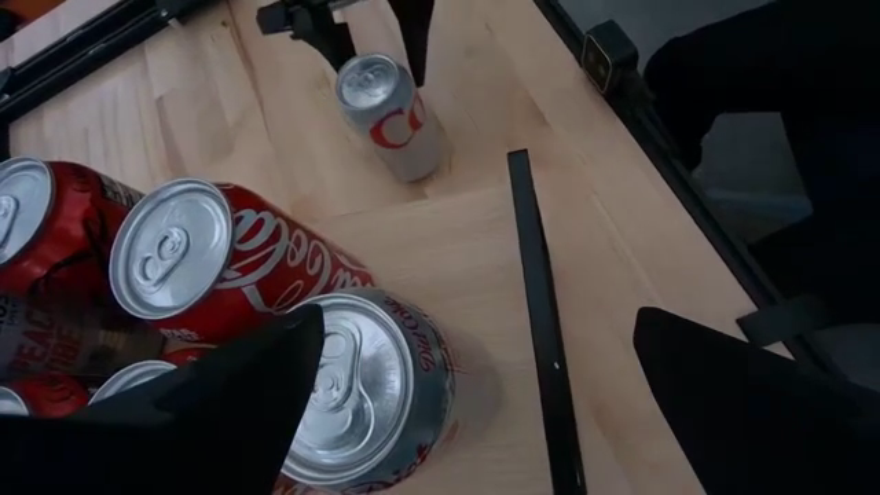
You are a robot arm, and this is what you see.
> If a vertical line is drawn on the image halfway between the thin dark bar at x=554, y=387 and the red Coca-Cola can at x=217, y=261, is the red Coca-Cola can at x=217, y=261 to its left or right?
left
> Should I tell a person facing the camera to turn to their left from the thin dark bar to find the red Coca-Cola can at x=217, y=261?
no
> Measuring in pixels up from the bottom edge of the photo, is the thin dark bar at a greater height than the silver can at x=387, y=112?
no
> Which is safer from a crop that removes the bottom part of the photo, the silver can at x=387, y=112 or the thin dark bar?
the silver can
> With one ping from a sonar on the camera, would it pick up the echo off the thin dark bar before the one off the silver can at x=387, y=112?
yes
